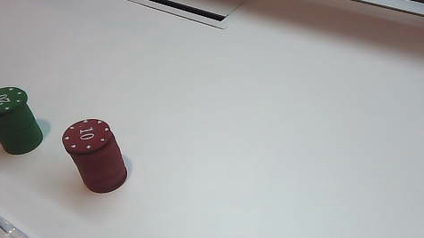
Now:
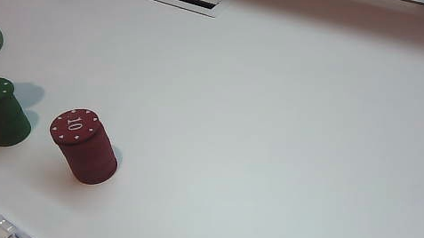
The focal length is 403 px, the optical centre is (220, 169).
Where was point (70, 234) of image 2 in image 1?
out of view
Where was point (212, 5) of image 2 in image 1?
[223, 17]
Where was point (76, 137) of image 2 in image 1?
[88, 146]
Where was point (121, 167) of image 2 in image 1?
[131, 176]
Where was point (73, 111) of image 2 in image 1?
[85, 121]
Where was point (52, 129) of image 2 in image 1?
[65, 138]
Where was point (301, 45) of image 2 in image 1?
[311, 58]
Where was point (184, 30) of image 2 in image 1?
[194, 42]
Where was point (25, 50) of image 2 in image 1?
[38, 60]
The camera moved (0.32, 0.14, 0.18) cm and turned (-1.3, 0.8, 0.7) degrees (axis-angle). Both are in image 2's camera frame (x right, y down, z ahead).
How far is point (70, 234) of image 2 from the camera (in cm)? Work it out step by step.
Same point in image 1: out of view, so can't triangulate
Depth ≈ 32.5 cm
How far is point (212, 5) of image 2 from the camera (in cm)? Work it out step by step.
Same point in image 1: (223, 17)
Lens distortion: small
With the camera's turn undone = (223, 17) rotated by (1.3, -0.8, -0.7) degrees = (215, 6)
Disparity in x = 215 - 212 = 3 px, too small to triangulate
Depth ≈ 55.5 cm
